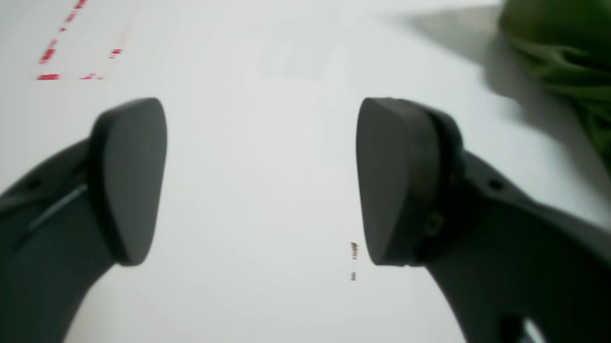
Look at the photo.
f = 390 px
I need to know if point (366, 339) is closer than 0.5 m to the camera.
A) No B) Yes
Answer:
B)
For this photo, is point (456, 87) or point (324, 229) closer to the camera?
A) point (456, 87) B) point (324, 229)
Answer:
B)
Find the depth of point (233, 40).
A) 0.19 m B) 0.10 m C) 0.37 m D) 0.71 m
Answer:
C)
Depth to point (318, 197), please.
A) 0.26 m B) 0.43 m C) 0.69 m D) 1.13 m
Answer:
A)
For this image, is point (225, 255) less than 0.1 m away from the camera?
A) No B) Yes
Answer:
A)
